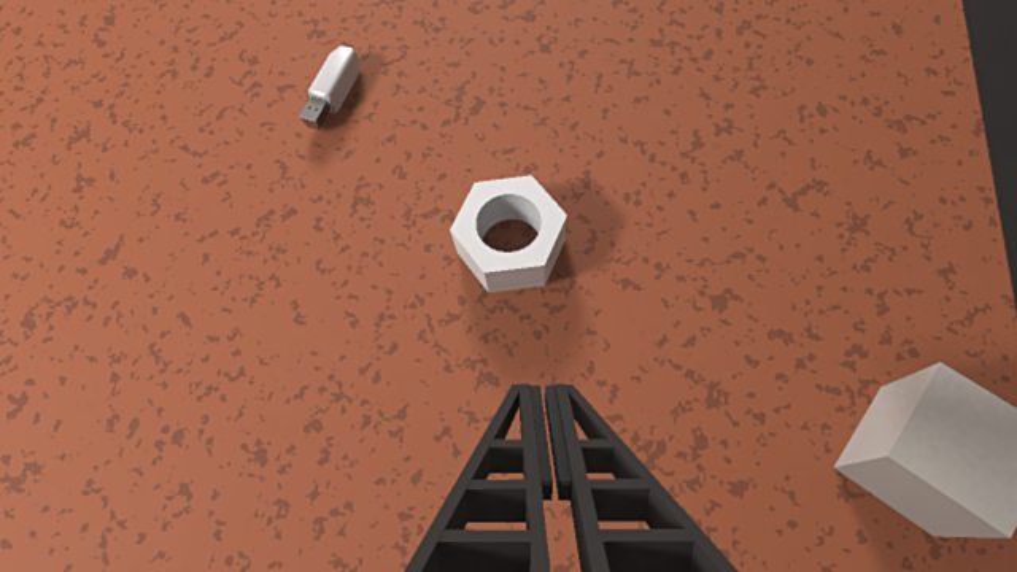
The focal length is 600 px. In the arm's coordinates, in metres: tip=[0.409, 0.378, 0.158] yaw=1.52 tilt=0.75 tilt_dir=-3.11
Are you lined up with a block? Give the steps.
Block: pixel (939, 455)
Spot straight below the gripper: (544, 447)
Offset right in the image ≈ 0.114 m
Offset up in the image ≈ -0.008 m
Image right, in the arm's axes = (cos(yaw), sin(yaw)) = (cos(1.52), sin(1.52)) = (0.051, 0.999)
Image up, in the arm's axes = (-sin(yaw), cos(yaw)) = (-0.999, 0.051)
Move = offset right × image right + offset up × image up = 0.114 × (0.051, 0.999) + (-0.008) × (-0.999, 0.051) = (0.014, 0.113) m
Goal = tip + move = (0.409, 0.378) + (0.014, 0.113) = (0.423, 0.491) m
Distance to move = √(0.014² + 0.113²) = 0.114 m
Lined up (within 0.02 m)? 0.114 ≥ 0.02, so no
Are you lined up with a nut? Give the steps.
Nut: pixel (502, 207)
Spot straight below the gripper: (544, 447)
Offset right in the image ≈ -0.014 m
Offset up in the image ≈ 0.092 m
Image right, in the arm's axes = (cos(yaw), sin(yaw)) = (cos(1.52), sin(1.52)) = (0.051, 0.999)
Image up, in the arm's axes = (-sin(yaw), cos(yaw)) = (-0.999, 0.051)
Move = offset right × image right + offset up × image up = -0.014 × (0.051, 0.999) + 0.092 × (-0.999, 0.051) = (-0.093, -0.009) m
Goal = tip + move = (0.409, 0.378) + (-0.093, -0.009) = (0.316, 0.369) m
Distance to move = √((-0.093)² + (-0.009)²) = 0.093 m
Lined up (within 0.02 m)? 0.093 ≥ 0.02, so no
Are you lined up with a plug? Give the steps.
Plug: pixel (331, 86)
Spot straight below the gripper: (544, 447)
Offset right in the image ≈ -0.090 m
Offset up in the image ≈ 0.155 m
Image right, in the arm's axes = (cos(yaw), sin(yaw)) = (cos(1.52), sin(1.52)) = (0.051, 0.999)
Image up, in the arm's axes = (-sin(yaw), cos(yaw)) = (-0.999, 0.051)
Move = offset right × image right + offset up × image up = -0.090 × (0.051, 0.999) + 0.155 × (-0.999, 0.051) = (-0.159, -0.082) m
Goal = tip + move = (0.409, 0.378) + (-0.159, -0.082) = (0.250, 0.296) m
Distance to move = √((-0.159)² + (-0.082)²) = 0.179 m
Lined up (within 0.02 m)? 0.179 ≥ 0.02, so no
